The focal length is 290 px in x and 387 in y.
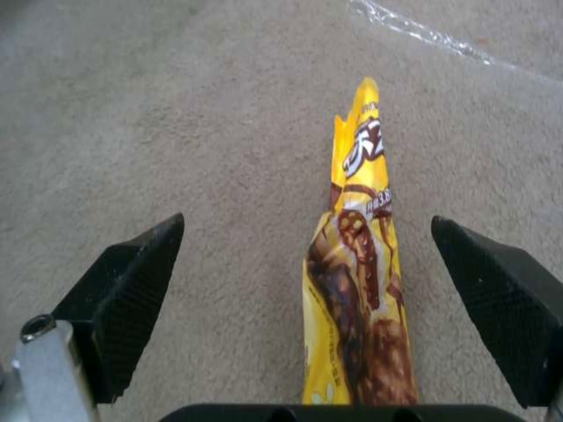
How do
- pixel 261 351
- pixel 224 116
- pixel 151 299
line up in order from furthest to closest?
pixel 224 116
pixel 261 351
pixel 151 299

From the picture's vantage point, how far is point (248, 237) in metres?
0.207

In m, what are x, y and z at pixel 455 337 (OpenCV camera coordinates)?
(0.105, 0.058, 0.172)

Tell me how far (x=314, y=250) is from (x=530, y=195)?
163 mm

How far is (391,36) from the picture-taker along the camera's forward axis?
0.872ft

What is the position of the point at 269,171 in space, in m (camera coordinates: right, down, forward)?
(-0.010, -0.023, 0.225)

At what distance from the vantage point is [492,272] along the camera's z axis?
8.5cm

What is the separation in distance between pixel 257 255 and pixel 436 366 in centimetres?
12.3

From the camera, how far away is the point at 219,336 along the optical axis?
0.607ft

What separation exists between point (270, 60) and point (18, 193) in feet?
0.758

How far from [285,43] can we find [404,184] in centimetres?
15.1

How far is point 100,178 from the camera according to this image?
23.6 centimetres

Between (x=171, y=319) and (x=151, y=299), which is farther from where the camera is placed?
(x=171, y=319)

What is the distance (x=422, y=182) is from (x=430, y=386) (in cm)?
10.4

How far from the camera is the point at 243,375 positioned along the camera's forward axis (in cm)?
17.5

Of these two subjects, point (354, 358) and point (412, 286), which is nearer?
point (354, 358)

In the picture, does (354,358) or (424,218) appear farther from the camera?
(424,218)

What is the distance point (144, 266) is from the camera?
0.092 meters

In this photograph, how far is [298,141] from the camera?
0.233m

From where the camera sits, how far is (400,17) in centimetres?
27.3

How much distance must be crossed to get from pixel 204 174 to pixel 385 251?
0.143 meters

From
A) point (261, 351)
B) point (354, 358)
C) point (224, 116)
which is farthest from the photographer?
point (224, 116)

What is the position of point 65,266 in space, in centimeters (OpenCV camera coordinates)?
(-16.0, 3.1, 21.0)
